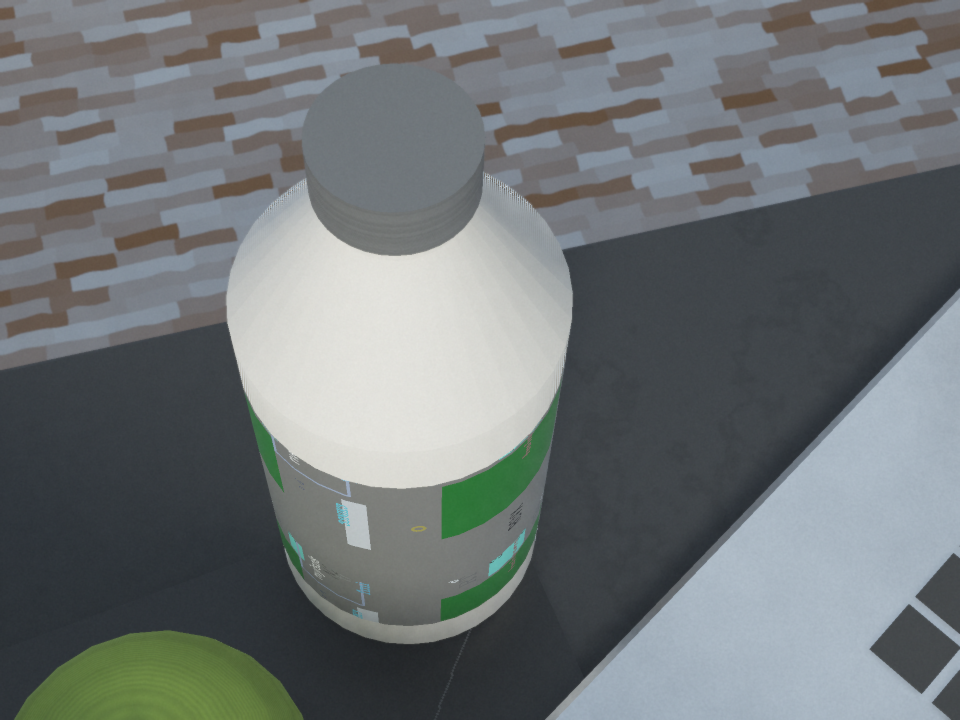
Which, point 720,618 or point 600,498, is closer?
point 720,618

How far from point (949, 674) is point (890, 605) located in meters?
0.021

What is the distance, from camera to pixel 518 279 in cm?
26.9

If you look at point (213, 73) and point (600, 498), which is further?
point (213, 73)

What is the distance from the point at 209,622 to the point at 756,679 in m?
0.137

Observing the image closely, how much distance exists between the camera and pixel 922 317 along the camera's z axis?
0.425 metres

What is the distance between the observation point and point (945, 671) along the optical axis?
0.363 meters

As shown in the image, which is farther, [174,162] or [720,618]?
[174,162]

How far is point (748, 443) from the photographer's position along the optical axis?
40.5 centimetres

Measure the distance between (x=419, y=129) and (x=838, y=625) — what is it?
0.624 ft

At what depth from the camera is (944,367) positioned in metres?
0.403

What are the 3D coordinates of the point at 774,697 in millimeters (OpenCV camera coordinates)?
(71, 82, 359)

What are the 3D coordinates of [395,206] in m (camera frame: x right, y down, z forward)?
(-0.013, -0.024, 0.236)

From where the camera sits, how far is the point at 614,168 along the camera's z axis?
4.026 ft

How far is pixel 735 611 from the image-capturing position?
36.9 cm

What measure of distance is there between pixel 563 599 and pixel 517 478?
0.278 feet

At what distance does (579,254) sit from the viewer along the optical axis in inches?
17.01
